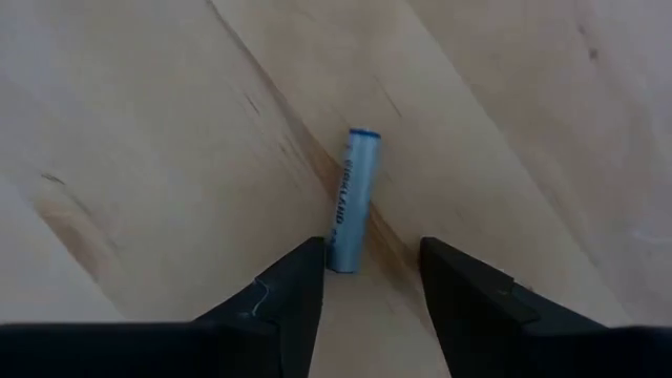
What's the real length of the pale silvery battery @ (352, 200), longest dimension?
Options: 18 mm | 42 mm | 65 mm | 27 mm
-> 42 mm
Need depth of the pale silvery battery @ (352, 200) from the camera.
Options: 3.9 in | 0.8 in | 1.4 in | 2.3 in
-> 3.9 in
